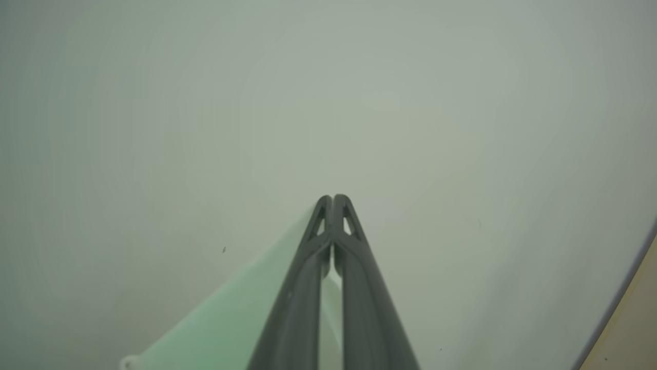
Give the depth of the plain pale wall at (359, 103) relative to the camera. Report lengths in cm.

roughly 40.2cm

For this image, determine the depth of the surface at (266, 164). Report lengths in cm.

roughly 38.2cm

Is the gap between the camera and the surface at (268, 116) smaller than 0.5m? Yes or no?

yes

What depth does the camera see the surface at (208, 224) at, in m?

roughly 0.339m

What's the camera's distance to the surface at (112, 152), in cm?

roughly 27.9cm

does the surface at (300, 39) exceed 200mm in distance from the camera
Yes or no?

yes

